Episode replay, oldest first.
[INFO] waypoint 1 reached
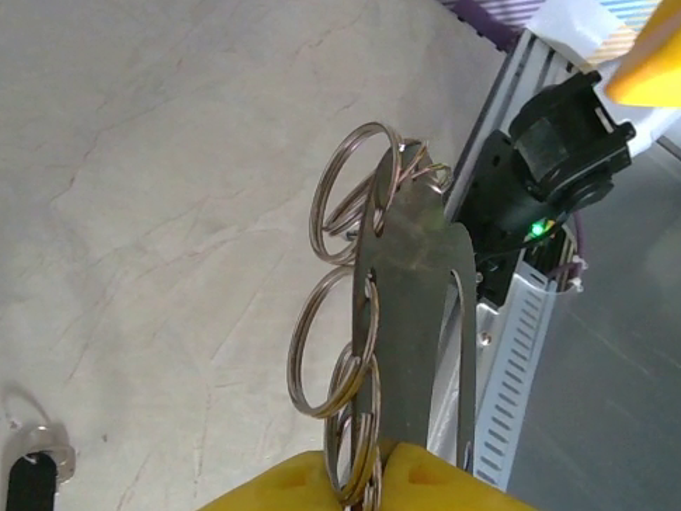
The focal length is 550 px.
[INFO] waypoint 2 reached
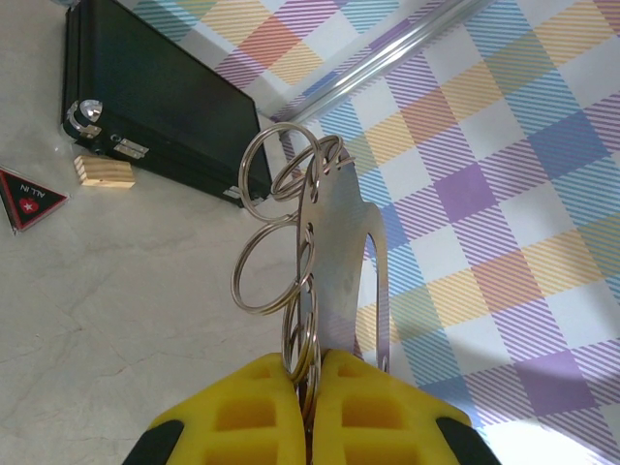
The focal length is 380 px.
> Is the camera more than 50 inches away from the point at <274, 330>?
Nope
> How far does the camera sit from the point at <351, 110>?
Roughly 33.9 inches
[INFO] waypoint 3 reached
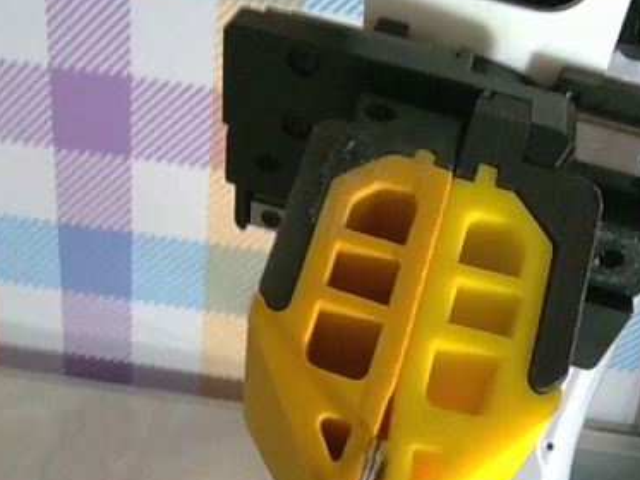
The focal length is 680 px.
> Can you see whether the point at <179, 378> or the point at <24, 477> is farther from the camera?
The point at <179, 378>
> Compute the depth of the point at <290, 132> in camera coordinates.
Roughly 5.7 inches
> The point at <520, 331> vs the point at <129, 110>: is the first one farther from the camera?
Nope
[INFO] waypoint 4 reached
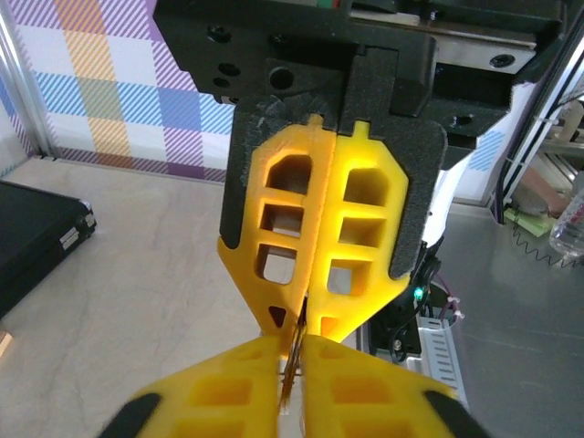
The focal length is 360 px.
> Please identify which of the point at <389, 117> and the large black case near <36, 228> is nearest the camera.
The point at <389, 117>
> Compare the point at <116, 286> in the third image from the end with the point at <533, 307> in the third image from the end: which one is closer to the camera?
The point at <116, 286> in the third image from the end
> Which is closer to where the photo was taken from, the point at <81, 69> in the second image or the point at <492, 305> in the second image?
The point at <81, 69> in the second image
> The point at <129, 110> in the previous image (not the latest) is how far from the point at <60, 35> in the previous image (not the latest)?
Roughly 3.9 inches
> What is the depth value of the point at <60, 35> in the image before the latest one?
Roughly 28.3 inches
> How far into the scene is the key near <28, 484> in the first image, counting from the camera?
Roughly 11.2 inches
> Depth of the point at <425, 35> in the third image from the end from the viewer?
Roughly 29.8 inches
